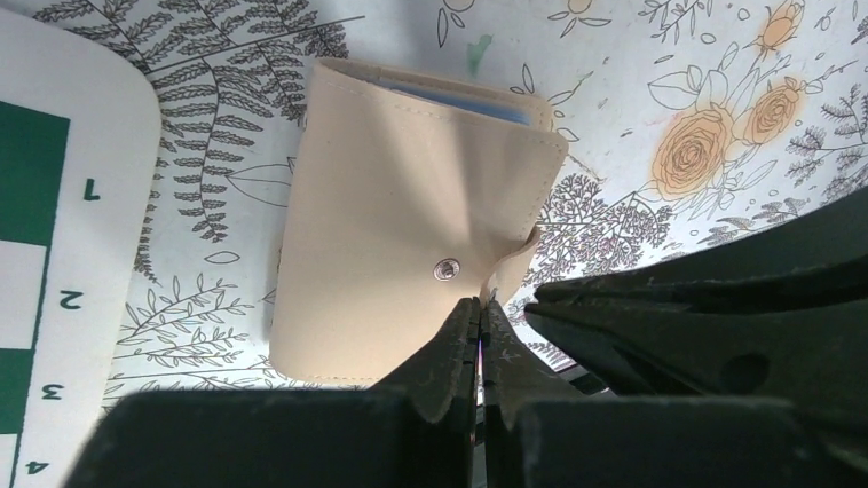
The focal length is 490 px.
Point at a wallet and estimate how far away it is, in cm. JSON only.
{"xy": [431, 152], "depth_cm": 13.1}
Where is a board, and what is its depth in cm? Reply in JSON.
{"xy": [77, 99], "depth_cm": 11.4}
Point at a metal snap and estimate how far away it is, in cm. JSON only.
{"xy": [448, 267], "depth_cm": 14.7}
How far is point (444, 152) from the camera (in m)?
0.132
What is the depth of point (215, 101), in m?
0.126
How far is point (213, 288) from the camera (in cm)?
15.6
